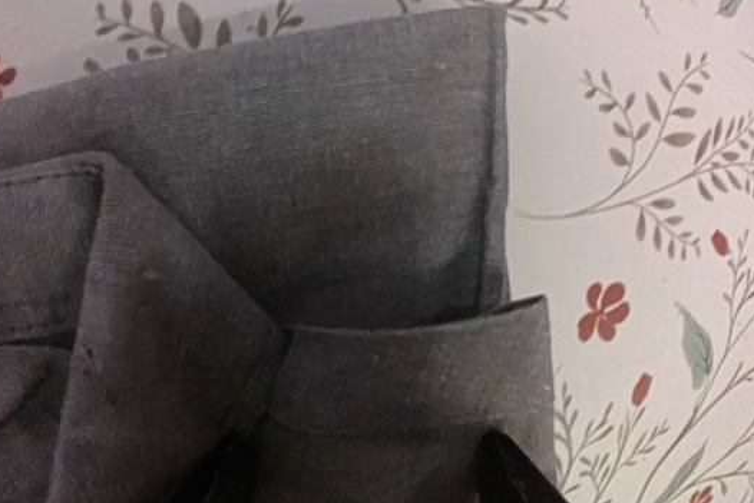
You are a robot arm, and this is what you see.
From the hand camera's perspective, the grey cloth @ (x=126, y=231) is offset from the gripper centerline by 0.055 meters up.
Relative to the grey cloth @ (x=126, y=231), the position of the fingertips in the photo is lower.
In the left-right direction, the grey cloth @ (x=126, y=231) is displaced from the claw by 0.036 meters to the left.
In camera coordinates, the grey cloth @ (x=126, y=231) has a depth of 0.068 meters.
